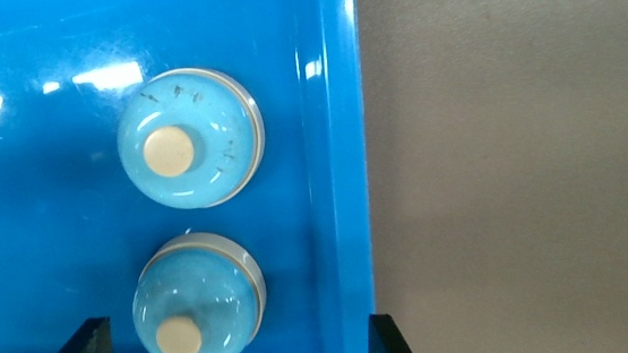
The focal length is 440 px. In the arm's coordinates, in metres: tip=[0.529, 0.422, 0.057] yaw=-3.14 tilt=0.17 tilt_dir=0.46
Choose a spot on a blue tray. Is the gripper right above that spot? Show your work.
Blue tray: pixel (51, 3)
Where the gripper would land: (260, 267)
Offset right in the image: about -0.100 m
Offset up in the image: about 0.126 m
Image right, in the arm's axes = (cos(yaw), sin(yaw)) = (cos(-3.14), sin(-3.14)) = (-1.000, -0.002)
Image up, in the arm's axes = (-sin(yaw), cos(yaw)) = (0.002, -1.000)
Move = offset right * image right + offset up * image up = -0.100 * (-1.000, -0.002) + 0.126 * (0.002, -1.000) = (0.100, -0.126) m
Goal = tip + move = (0.529, 0.422) + (0.100, -0.126) = (0.629, 0.296) m
Length of the move = sqrt(0.100^2 + (-0.126)^2) = 0.161 m
Lined up (within 0.02 m)? 0.161 >= 0.02, so no
